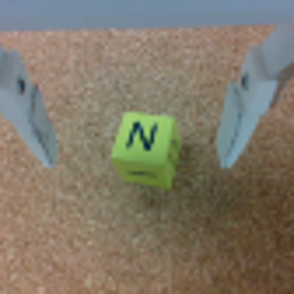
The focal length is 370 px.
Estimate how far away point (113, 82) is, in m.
0.305
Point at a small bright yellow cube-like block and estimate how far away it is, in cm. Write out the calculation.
Pixel: (145, 148)
Edges: (140, 183), (153, 118)
Span in pixels = sqrt((153 - 140)^2 + (183 - 118)^2) = 66 px
True span: about 4.4 cm
Distance from the camera = focal length * true span / span in pixels = 370 * 4.4 / 66 = 24.7 cm
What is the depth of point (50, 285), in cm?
22.9
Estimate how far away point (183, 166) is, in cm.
25.5
